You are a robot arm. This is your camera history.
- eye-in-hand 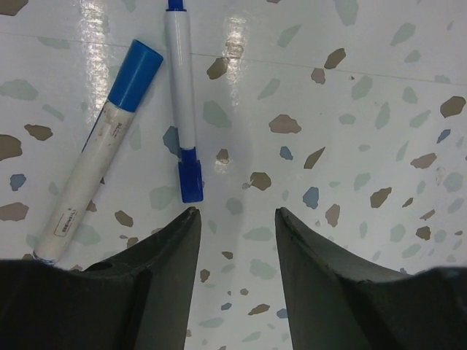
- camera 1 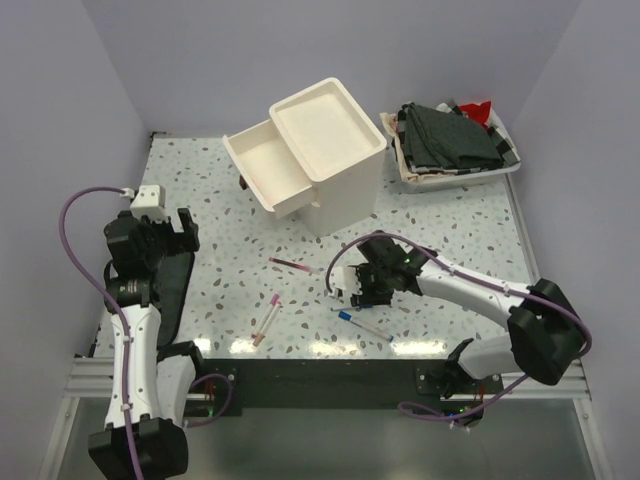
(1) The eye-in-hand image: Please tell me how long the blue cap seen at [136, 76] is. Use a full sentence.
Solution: The length of the blue cap seen at [136, 76] is about 1.2 inches.
